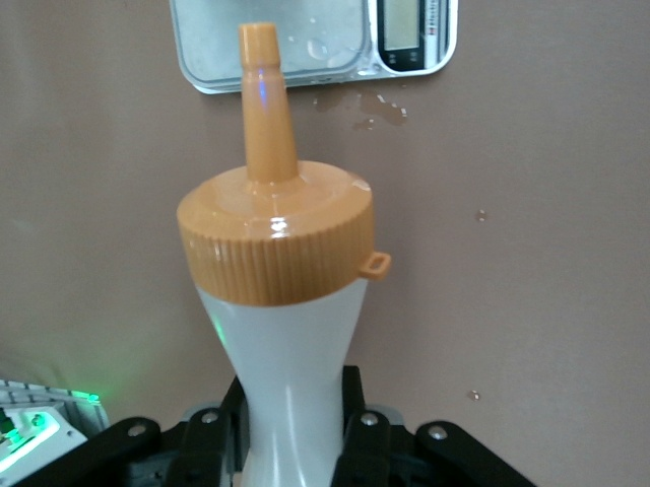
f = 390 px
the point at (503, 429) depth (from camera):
0.36 m
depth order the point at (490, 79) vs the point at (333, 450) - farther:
the point at (490, 79)
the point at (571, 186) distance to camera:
0.28 m
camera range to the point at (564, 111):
0.27 m
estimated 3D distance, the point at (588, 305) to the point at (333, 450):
0.27 m
